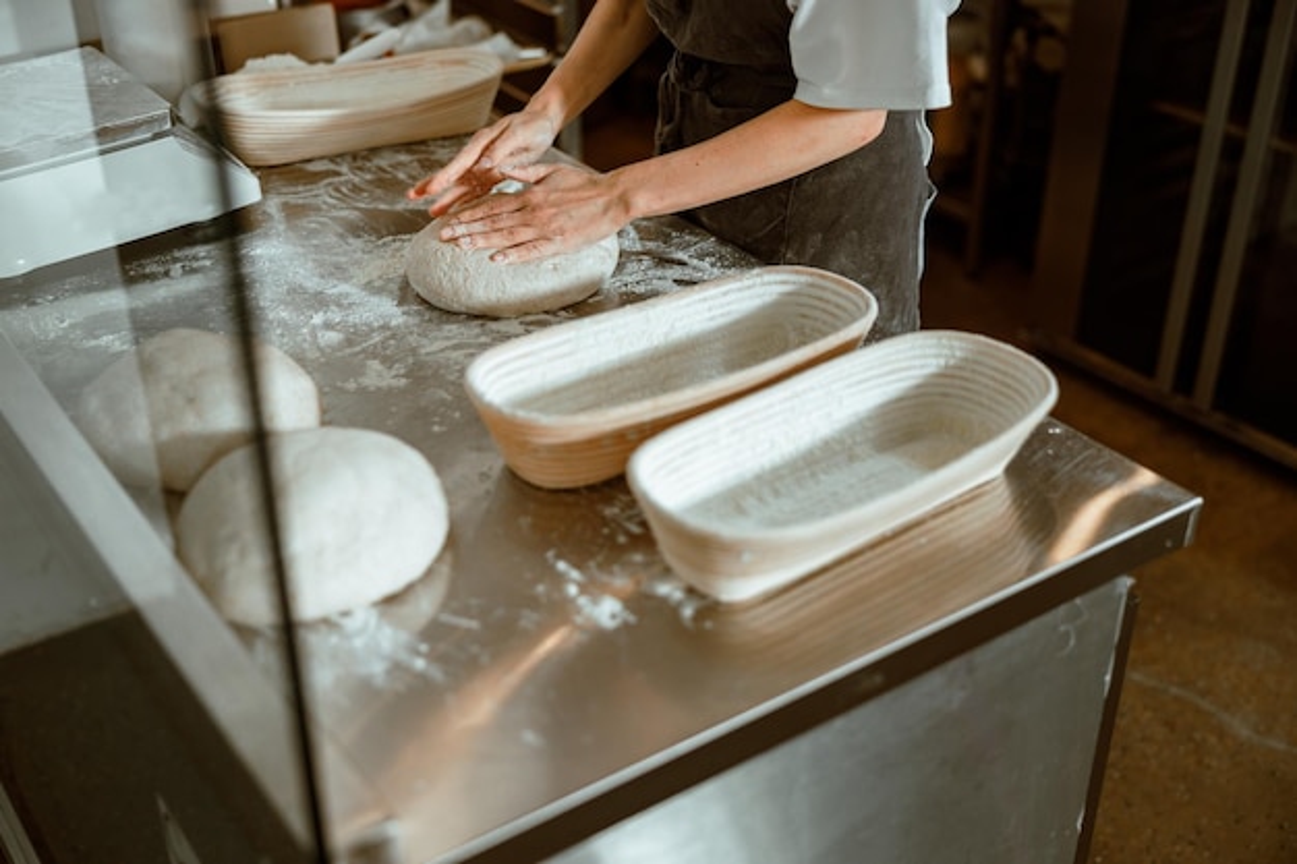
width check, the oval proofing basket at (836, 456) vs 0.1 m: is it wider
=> Yes.
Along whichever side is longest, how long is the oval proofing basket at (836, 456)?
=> 0.34 m, roughly.
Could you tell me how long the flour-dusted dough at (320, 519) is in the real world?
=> Approximately 0.20 m.
